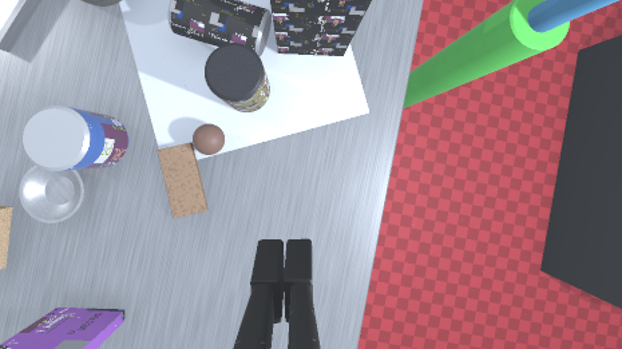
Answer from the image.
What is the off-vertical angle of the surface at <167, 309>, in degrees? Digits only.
90
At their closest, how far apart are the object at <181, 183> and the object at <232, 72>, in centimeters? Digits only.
7.4
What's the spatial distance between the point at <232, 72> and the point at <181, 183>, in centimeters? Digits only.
19.1
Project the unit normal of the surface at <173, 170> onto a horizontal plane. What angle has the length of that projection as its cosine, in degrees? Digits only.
90
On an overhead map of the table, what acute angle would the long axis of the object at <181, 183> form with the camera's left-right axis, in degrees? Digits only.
76
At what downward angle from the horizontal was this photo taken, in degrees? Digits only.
86
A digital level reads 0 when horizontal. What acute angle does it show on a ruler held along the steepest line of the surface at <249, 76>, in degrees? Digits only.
0
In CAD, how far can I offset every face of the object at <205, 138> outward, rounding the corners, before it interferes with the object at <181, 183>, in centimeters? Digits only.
0.8
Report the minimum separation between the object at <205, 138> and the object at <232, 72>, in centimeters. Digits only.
3.2
